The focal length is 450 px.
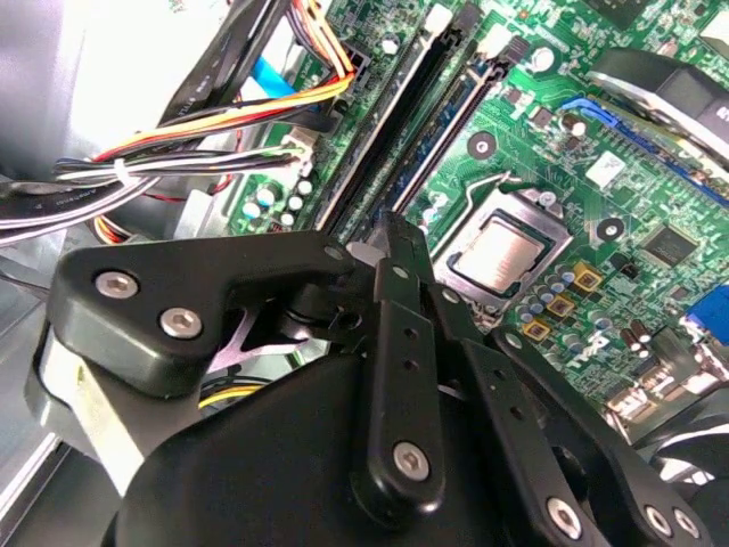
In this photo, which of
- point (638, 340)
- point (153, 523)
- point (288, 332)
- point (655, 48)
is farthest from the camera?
point (638, 340)

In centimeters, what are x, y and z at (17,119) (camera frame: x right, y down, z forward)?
(-16.2, -7.1, 20.9)

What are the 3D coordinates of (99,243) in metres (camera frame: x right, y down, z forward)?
(-0.113, -0.011, 0.192)

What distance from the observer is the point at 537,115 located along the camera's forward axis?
0.592ft

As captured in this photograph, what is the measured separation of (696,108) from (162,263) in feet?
0.432

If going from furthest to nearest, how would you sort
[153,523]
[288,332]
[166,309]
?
[288,332] > [166,309] > [153,523]

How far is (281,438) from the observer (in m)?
0.067

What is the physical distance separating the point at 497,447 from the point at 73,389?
0.240 ft

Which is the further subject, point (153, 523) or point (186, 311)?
point (186, 311)

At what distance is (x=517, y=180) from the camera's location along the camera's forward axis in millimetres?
194

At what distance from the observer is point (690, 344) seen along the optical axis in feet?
0.767

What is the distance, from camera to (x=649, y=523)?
0.079 metres

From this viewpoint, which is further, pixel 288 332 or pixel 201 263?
pixel 288 332

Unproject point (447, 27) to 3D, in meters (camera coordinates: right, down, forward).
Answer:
(0.028, -0.082, 0.151)

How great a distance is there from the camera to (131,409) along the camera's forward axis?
69 mm

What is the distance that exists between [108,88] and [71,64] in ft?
0.056

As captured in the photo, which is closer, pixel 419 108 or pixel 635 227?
pixel 419 108

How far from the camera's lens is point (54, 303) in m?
0.072

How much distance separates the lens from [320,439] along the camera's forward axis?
0.230 feet

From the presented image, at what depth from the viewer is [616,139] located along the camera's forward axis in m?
0.186

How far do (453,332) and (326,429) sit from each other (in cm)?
5.1

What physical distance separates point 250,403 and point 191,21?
0.398ft

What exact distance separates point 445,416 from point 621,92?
111 mm
